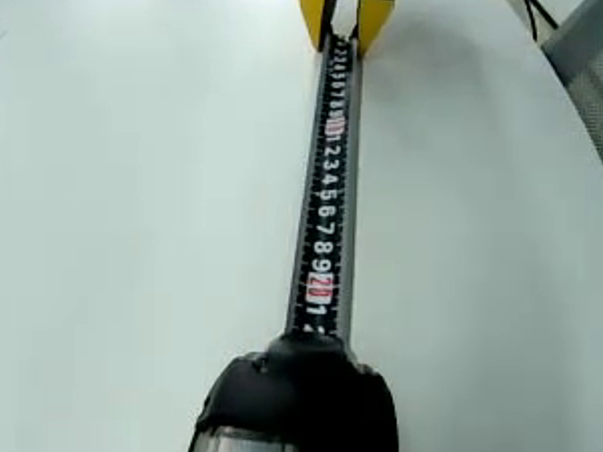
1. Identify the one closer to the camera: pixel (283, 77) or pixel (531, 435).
pixel (531, 435)
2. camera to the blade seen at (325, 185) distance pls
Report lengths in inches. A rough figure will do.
9
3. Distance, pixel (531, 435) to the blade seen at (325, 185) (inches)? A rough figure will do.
6
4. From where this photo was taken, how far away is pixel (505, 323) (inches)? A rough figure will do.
7
